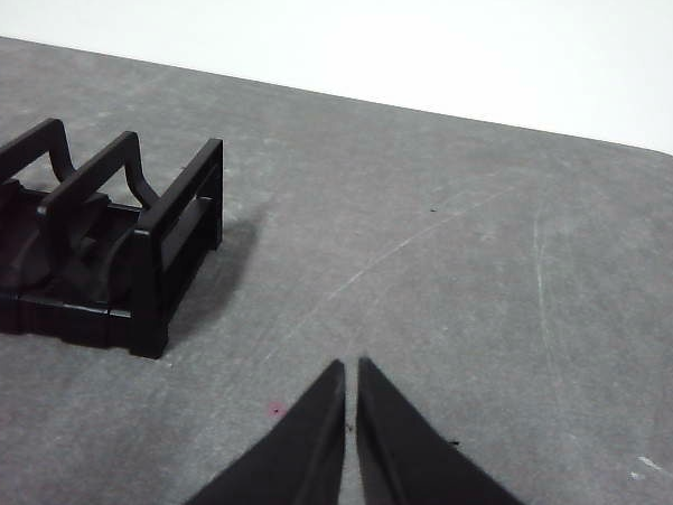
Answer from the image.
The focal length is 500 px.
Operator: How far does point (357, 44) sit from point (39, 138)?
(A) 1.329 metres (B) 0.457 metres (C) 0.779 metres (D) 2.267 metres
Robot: (B) 0.457 metres
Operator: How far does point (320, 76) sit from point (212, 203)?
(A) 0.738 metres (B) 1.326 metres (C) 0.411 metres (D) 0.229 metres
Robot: (C) 0.411 metres
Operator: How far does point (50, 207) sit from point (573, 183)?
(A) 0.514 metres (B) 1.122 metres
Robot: (A) 0.514 metres
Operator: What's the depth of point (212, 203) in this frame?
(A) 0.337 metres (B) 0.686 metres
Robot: (A) 0.337 metres
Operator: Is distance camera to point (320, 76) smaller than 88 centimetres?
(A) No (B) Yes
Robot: (B) Yes
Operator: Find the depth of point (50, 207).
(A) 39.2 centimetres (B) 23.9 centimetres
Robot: (B) 23.9 centimetres
